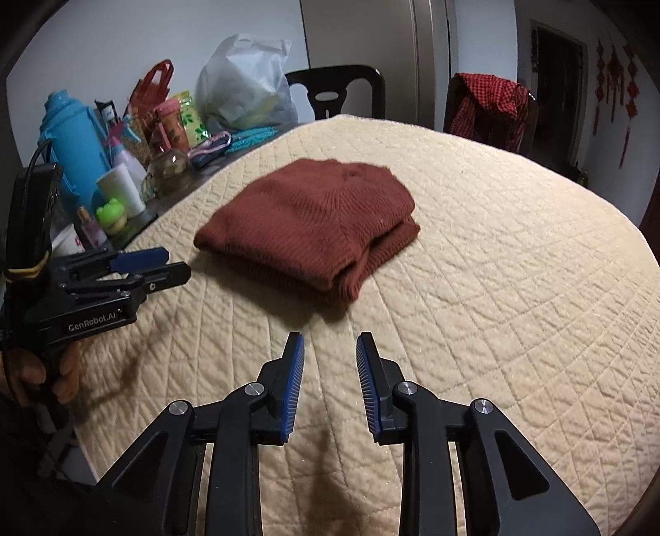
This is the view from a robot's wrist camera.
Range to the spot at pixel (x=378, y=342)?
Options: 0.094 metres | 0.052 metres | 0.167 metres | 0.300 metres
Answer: 0.167 metres
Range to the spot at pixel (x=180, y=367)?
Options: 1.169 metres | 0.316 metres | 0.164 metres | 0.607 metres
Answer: 0.164 metres
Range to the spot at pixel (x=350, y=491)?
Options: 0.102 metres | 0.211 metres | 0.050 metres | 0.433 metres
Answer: 0.102 metres
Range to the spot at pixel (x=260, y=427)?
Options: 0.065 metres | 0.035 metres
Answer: 0.065 metres
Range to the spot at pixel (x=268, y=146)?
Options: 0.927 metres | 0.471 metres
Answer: 0.471 metres
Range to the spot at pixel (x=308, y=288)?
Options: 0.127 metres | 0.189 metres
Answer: 0.189 metres
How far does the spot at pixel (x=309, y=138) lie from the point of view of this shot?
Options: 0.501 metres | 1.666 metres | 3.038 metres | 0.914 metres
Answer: 0.501 metres
